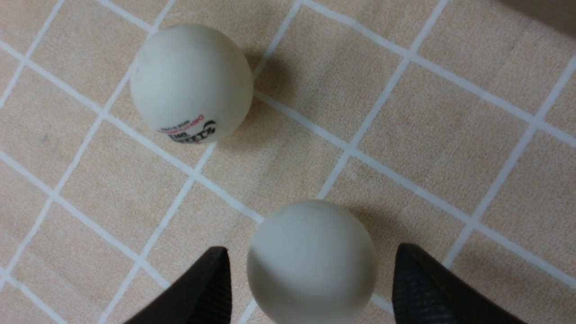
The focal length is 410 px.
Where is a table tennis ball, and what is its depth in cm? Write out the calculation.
Position in the image: (191, 80)
Edge pixels: (130, 83), (252, 83)
Span in the image = 252 - 130 = 122 px
Real span ≈ 3.9 cm
Depth = focal length * real span / span in the image = 410 * 3.9 / 122 = 13.1 cm
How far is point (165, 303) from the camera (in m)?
0.085
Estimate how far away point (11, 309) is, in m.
0.169
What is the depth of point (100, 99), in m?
0.171
